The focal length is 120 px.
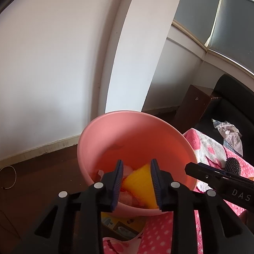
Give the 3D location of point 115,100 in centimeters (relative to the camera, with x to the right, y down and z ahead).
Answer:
(-6.2, -14.3, 63.6)

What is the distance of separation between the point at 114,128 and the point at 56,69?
0.439 meters

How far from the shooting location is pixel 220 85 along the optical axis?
902 mm

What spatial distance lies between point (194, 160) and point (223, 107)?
1.067 metres

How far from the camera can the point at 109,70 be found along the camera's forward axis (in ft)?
1.715

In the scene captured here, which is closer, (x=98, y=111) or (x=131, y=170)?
(x=131, y=170)

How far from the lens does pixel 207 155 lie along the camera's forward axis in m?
0.269

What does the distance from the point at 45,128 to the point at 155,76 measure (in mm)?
951

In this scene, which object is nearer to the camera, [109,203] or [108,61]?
[109,203]

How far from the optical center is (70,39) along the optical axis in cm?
38.5

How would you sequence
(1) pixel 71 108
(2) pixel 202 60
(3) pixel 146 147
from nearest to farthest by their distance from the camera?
(3) pixel 146 147 < (1) pixel 71 108 < (2) pixel 202 60

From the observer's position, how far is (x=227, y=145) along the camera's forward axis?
1.928 feet

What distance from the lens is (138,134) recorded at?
317 mm

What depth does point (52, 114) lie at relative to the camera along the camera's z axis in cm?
58.3

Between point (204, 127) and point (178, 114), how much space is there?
233mm

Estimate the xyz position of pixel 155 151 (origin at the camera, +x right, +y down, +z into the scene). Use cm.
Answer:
(7.5, 6.5, 31.5)

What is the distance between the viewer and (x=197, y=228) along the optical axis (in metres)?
0.119

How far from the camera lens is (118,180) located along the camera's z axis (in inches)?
3.56

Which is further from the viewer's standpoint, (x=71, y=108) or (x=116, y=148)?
(x=71, y=108)

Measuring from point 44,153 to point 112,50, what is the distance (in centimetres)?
75.2

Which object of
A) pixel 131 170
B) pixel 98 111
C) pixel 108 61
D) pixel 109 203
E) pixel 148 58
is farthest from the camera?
pixel 98 111

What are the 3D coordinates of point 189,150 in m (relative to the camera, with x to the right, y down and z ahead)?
(0.134, 0.050, 0.230)

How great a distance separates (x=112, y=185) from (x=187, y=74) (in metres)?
1.485
